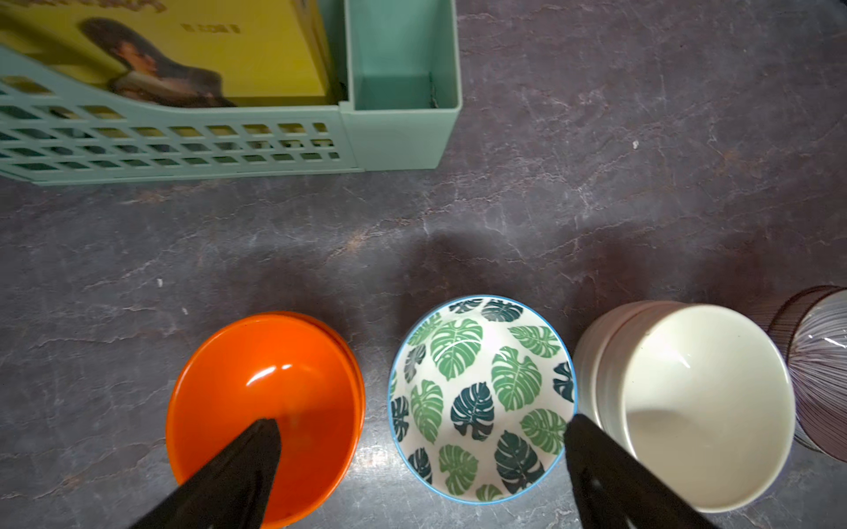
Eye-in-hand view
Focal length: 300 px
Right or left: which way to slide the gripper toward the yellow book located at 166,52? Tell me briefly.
The yellow book located at 166,52? left.
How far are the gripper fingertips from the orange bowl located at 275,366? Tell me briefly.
15.6 centimetres in a straight line.
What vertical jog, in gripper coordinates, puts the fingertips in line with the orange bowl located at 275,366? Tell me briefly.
The gripper should go 6.9 centimetres down.
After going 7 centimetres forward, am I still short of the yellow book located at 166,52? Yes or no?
Yes.
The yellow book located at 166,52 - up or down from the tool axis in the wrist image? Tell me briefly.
Camera frame says up.
